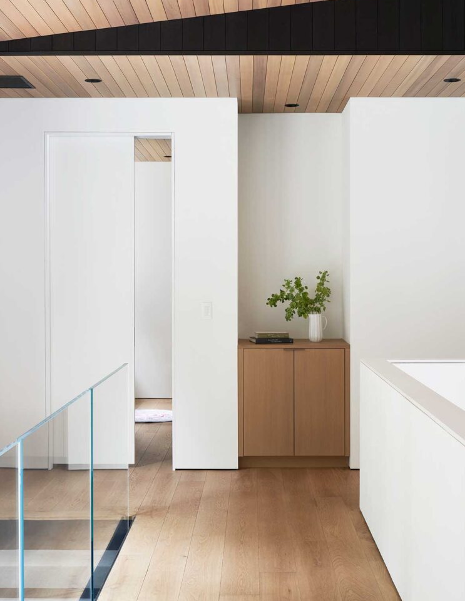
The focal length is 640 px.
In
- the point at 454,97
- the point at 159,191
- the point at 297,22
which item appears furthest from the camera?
the point at 159,191

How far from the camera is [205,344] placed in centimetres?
447

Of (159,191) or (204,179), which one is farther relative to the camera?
(159,191)

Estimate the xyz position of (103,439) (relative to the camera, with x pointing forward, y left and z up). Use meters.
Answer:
(2.84, 0.57, -0.62)

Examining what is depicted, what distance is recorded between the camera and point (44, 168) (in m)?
4.41

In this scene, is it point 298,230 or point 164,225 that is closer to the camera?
point 298,230

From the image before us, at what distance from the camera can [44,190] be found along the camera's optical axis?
4.41 meters

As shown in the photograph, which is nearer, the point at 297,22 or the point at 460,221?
the point at 297,22

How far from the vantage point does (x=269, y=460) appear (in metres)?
4.57

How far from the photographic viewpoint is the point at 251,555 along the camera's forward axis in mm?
3134

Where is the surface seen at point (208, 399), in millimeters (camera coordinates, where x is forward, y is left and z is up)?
(4485, 166, -693)

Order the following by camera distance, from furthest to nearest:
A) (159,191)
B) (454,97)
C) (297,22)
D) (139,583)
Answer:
(159,191)
(454,97)
(297,22)
(139,583)

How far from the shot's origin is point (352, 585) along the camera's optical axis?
280 centimetres

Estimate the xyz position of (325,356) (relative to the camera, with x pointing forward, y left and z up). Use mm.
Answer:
(4487, -653, -392)

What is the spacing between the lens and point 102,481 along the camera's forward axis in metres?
2.85

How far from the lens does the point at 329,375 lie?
4.49 meters

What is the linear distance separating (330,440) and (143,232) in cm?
321

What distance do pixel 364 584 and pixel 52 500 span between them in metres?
1.46

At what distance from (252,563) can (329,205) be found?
2.86 meters

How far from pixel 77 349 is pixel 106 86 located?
179cm

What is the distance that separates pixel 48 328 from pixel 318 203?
7.36ft

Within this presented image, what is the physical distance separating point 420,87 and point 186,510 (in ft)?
10.0

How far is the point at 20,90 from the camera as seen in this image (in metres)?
4.22
